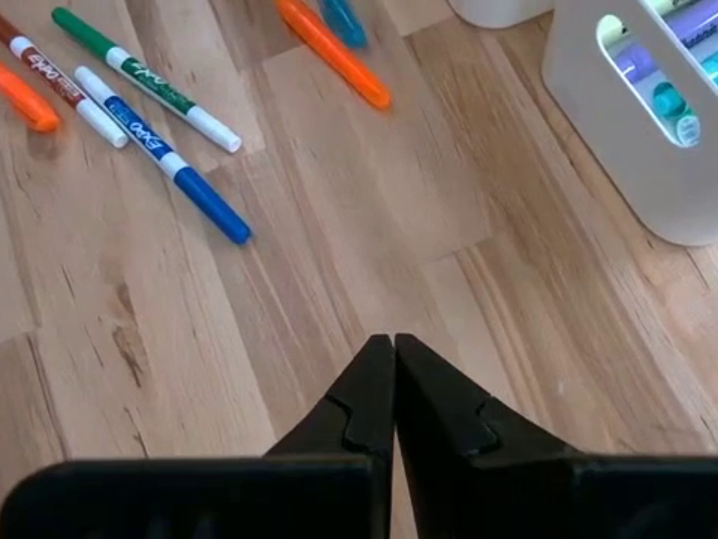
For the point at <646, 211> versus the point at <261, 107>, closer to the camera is the point at <646, 211>.
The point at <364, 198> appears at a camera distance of 0.233 meters.
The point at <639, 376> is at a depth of 0.207 meters.
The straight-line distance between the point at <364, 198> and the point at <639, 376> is 0.144 meters.
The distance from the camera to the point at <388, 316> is 0.218 meters.
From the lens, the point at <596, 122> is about 0.217 meters away.
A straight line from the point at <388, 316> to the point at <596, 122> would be 0.127 meters long.
